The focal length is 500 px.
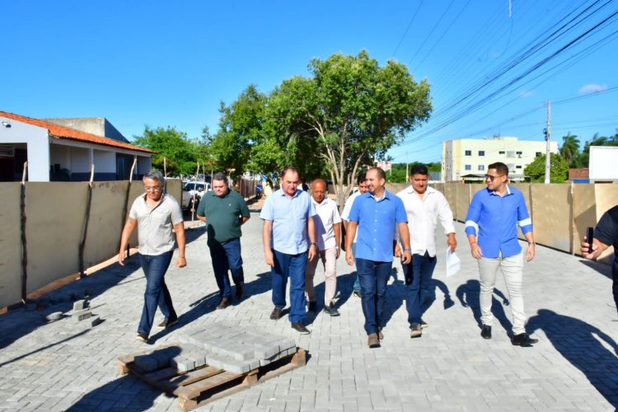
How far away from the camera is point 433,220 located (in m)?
5.88

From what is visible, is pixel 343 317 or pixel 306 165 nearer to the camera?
pixel 343 317

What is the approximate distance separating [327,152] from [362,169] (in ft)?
10.3

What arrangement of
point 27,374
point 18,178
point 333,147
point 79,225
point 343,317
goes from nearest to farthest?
point 27,374 → point 343,317 → point 79,225 → point 18,178 → point 333,147

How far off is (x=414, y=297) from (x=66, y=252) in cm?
629

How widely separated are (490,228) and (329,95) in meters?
22.1

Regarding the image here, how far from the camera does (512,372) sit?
4.57 metres

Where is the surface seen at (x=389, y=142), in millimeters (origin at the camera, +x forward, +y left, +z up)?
(28469, -4553, 3619)

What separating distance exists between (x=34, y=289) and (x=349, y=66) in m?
21.2

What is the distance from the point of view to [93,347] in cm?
530

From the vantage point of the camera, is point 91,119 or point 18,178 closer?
point 18,178

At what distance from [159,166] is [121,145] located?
16.2 meters

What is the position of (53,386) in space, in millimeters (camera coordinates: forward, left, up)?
(4262, 2163, -1527)

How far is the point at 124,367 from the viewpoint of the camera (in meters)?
4.48

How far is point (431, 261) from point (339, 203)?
78.3ft

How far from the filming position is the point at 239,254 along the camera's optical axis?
7.13m

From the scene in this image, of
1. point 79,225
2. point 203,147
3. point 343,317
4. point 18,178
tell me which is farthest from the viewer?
point 203,147

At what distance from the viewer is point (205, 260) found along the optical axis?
11.5 m

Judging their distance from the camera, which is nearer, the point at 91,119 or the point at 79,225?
the point at 79,225

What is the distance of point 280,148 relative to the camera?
30.4 m

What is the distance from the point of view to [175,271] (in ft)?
32.8

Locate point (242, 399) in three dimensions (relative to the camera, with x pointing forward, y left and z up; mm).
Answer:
(4062, 536, -1563)

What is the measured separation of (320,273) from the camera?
996cm
